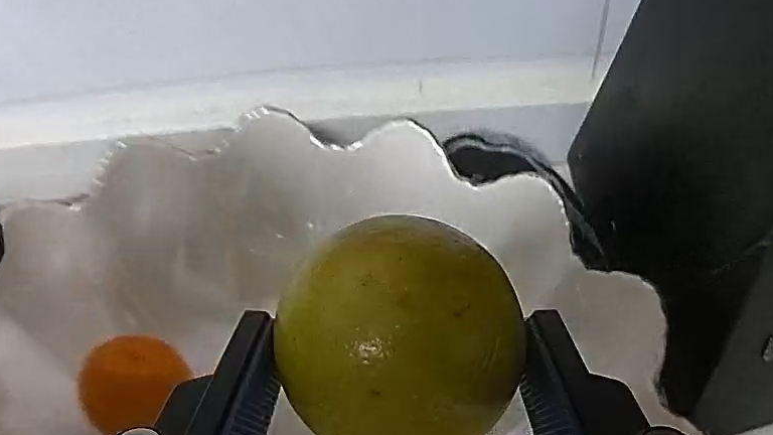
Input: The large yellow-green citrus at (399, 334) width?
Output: 4.4 centimeters or so.
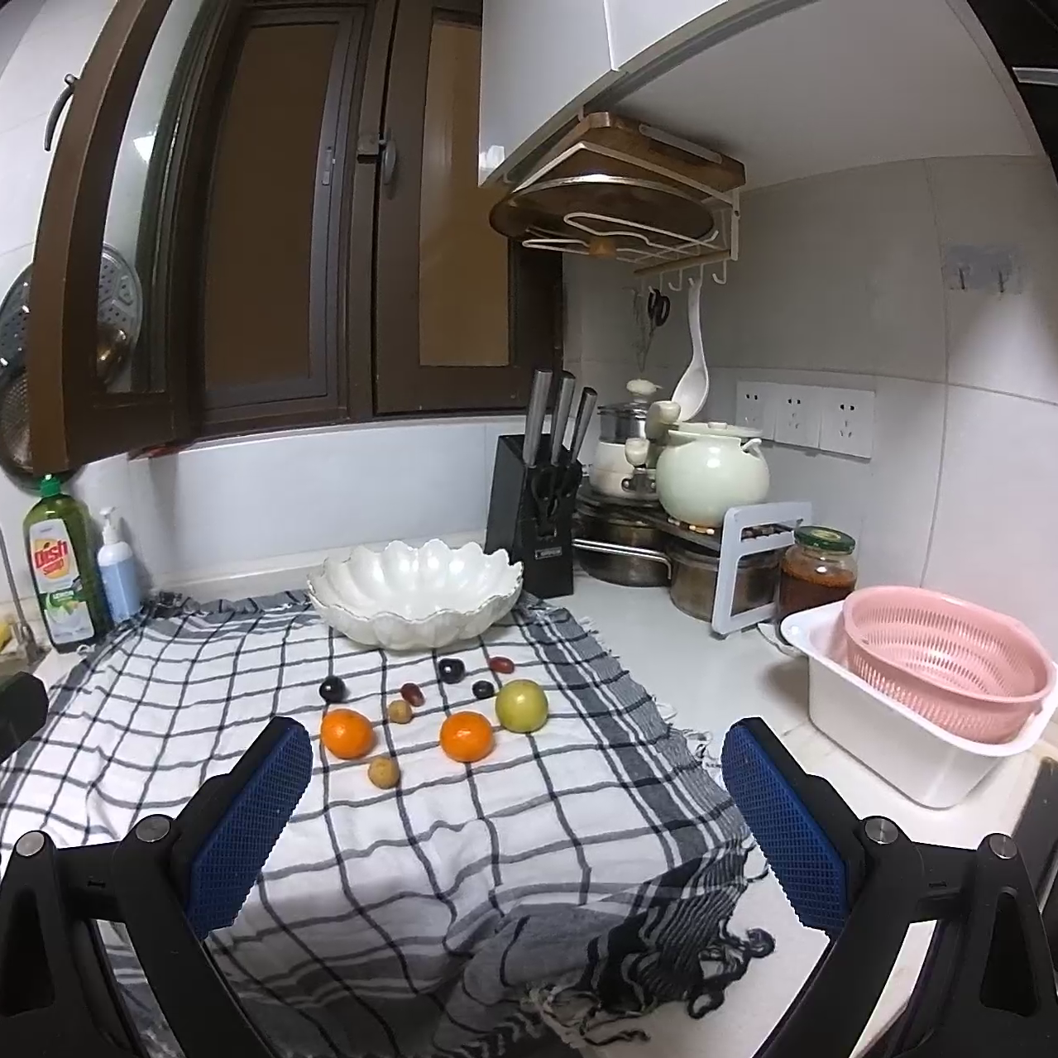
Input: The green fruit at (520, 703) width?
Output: 4.6 centimeters or so.
